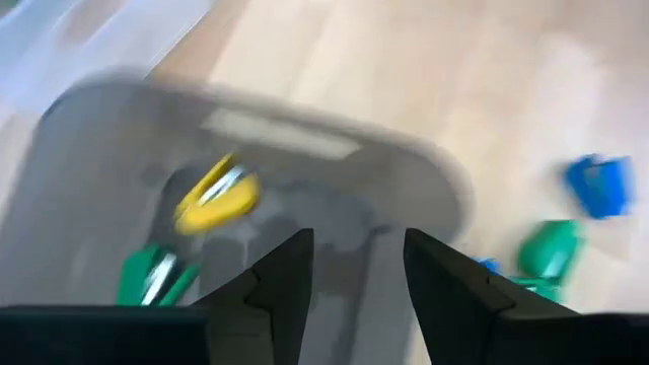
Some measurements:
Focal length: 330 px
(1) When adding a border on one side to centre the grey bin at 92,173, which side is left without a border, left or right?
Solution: Right
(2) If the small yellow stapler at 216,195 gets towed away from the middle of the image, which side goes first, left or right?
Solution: Left
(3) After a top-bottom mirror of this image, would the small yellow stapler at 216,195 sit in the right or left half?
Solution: Left
